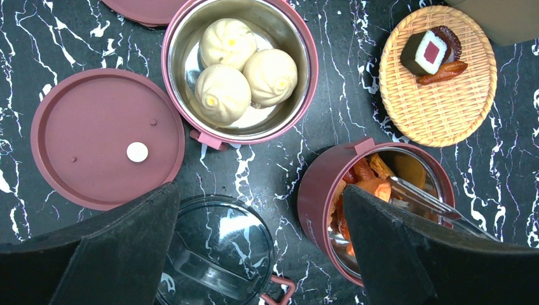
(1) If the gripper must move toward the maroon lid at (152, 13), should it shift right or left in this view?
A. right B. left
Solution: B
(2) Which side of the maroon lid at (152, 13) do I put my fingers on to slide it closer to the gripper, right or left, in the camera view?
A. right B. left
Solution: B
